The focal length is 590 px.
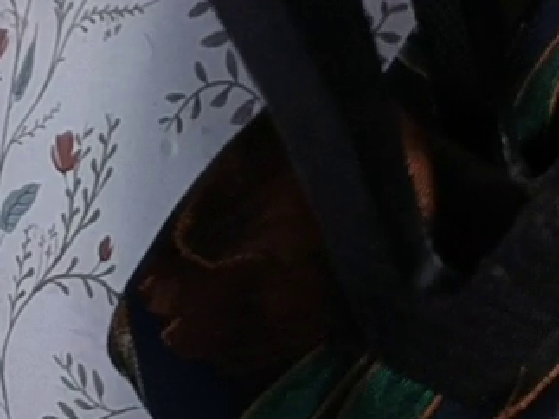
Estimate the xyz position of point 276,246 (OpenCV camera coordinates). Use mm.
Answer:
(0, 4, 71)

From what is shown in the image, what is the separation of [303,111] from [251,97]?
7.5 centimetres

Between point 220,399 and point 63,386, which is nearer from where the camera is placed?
point 220,399

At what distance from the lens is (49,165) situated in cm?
15.8

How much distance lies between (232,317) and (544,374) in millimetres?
38

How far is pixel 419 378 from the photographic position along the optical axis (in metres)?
0.06

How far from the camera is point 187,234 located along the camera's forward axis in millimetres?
74

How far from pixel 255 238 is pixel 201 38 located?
0.08 m

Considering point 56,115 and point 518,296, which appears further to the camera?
point 56,115

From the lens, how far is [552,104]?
0.09 metres

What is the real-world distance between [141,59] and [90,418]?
96 millimetres

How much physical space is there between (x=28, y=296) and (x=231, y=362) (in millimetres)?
111

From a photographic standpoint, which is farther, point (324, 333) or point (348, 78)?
point (324, 333)

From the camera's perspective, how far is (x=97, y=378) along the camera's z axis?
148mm

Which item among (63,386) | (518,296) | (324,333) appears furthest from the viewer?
(63,386)

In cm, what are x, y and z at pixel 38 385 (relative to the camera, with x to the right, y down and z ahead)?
(-7.1, 5.2, 16.1)

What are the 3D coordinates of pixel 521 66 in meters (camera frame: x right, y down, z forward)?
(0.039, -0.023, 0.088)

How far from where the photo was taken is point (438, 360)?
0.198 ft

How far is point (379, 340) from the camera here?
6.5cm

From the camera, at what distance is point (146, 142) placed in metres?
0.14

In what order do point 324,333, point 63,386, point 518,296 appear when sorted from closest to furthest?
point 518,296 < point 324,333 < point 63,386

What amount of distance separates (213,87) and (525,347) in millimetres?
96

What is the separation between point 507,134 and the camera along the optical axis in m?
0.08
